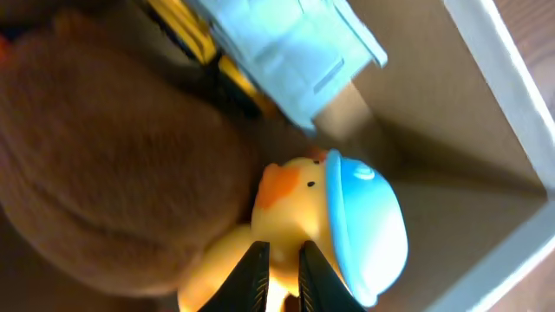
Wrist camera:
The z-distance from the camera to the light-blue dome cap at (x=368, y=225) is 93 millimetres.
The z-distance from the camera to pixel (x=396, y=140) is 176 millimetres.
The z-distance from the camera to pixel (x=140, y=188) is 82 millimetres.
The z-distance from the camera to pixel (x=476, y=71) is 91 millimetres.
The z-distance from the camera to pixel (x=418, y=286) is 109 millimetres.
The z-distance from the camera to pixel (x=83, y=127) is 78 millimetres.
